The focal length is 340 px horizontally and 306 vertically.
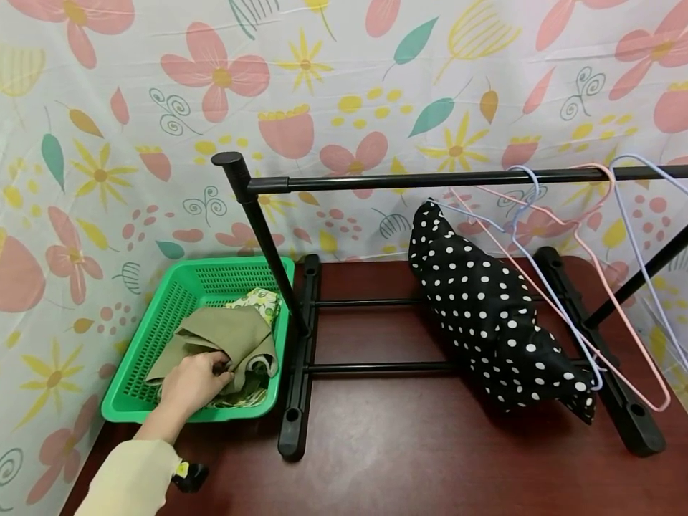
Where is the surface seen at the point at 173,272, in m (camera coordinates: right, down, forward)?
(-0.362, 0.034, 0.746)

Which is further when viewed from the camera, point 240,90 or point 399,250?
point 399,250

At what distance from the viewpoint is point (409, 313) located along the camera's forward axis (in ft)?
2.418

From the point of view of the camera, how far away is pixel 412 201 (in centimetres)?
68.5

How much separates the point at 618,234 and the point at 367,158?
59.6cm

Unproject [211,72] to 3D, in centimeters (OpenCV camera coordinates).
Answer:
(-18.8, -29.5, 49.9)

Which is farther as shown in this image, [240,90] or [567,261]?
[567,261]

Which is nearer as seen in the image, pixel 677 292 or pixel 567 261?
pixel 677 292

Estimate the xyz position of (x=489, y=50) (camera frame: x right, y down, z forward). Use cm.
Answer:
(19.1, -30.2, 43.6)

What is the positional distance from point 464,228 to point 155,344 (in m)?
0.676

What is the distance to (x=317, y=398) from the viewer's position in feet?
2.040

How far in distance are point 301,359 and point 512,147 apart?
0.552 m

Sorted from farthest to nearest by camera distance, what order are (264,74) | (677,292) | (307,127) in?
(677,292)
(307,127)
(264,74)

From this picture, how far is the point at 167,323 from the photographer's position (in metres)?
0.696

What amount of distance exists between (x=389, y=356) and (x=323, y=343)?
139mm

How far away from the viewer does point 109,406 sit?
0.540 metres

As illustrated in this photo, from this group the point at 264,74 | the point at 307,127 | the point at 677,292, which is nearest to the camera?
the point at 264,74

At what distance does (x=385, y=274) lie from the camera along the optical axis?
87.1 cm

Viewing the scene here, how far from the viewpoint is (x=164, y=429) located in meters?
0.423

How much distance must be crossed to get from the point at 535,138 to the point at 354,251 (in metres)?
0.447

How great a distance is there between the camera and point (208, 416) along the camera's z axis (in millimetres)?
516

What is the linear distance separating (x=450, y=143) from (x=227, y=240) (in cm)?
53.8

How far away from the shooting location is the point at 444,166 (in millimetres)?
601
